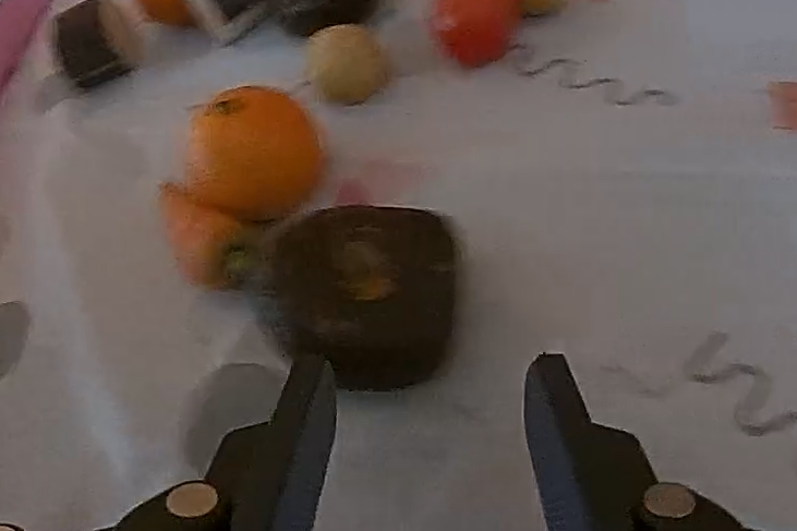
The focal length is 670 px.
(1) In terms of real-world dimensions, which object is larger, the orange located at 257,157 or the tomato located at 475,10?
Solution: the orange
(2) Which direction, right or left, gets the tomato located at 475,10 over to the orange located at 257,157?
Solution: left
(3) quick one: in the image, would the orange located at 257,157 go down or up to get to the tomato located at 475,10?
Solution: up
(4) Given the orange located at 257,157, is the carrot down or up from it in the picture?
Solution: down
(5) The carrot stays put; if you carried the tomato located at 475,10 there, would you move it right or left across the image?
Solution: left
